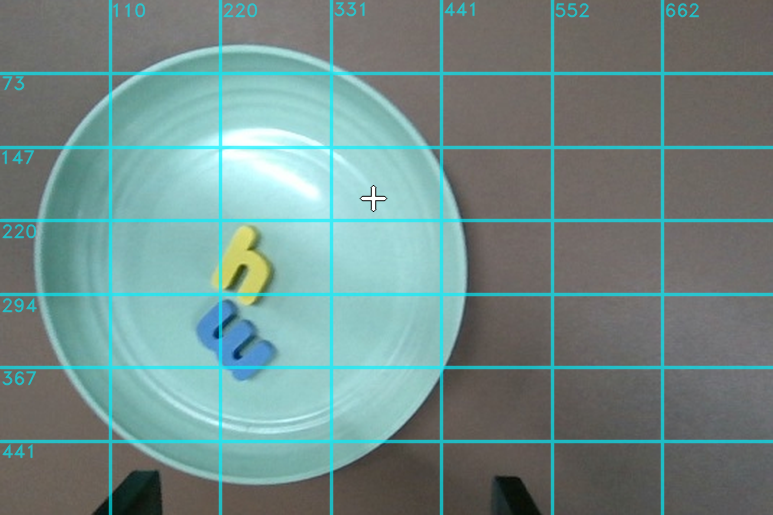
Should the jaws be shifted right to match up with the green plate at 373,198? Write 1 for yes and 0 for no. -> 1
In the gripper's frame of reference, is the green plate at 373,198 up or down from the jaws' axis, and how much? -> Up 0.096 metres.
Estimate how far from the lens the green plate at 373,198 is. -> 0.262 metres.
